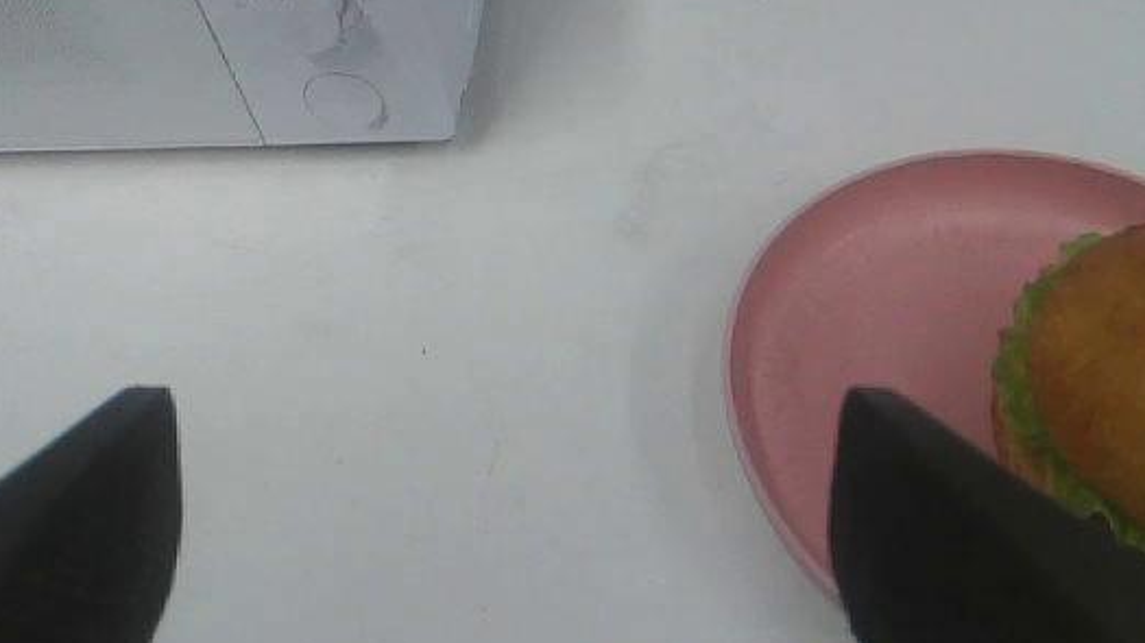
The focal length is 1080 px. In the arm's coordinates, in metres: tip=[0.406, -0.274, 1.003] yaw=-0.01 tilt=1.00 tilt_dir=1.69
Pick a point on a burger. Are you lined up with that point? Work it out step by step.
Burger: at (1128, 373)
Going straight down, the gripper lands: below the picture
Offset right in the picture ≈ 0.140 m
Offset up in the picture ≈ 0.086 m
Picture right, in the arm's axes = (cos(yaw), sin(yaw)) = (cos(-0.01), sin(-0.01)) = (1.000, -0.010)
Picture up, in the arm's axes = (-sin(yaw), cos(yaw)) = (0.010, 1.000)
Move = offset right × picture right + offset up × picture up = 0.140 × (1.000, -0.010) + 0.086 × (0.010, 1.000) = (0.141, 0.085) m
New position = tip + move = (0.406, -0.274) + (0.141, 0.085) = (0.547, -0.189) m
Length of the move = √(0.141² + 0.085²) = 0.165 m
Lined up (within 0.02 m)? 0.165 ≥ 0.02, so no
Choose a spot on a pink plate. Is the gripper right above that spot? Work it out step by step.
Pink plate: at (880, 328)
Going straight down, the gripper lands: below the picture
Offset right in the picture ≈ 0.095 m
Offset up in the picture ≈ 0.150 m
Picture right, in the arm's axes = (cos(yaw), sin(yaw)) = (cos(-0.01), sin(-0.01)) = (1.000, -0.010)
Picture up, in the arm's axes = (-sin(yaw), cos(yaw)) = (0.010, 1.000)
Move = offset right × picture right + offset up × picture up = 0.095 × (1.000, -0.010) + 0.150 × (0.010, 1.000) = (0.097, 0.149) m
New position = tip + move = (0.406, -0.274) + (0.097, 0.149) = (0.503, -0.125) m
Length of the move = √(0.097² + 0.149²) = 0.178 m
Lined up (within 0.02 m)? 0.178 ≥ 0.02, so no
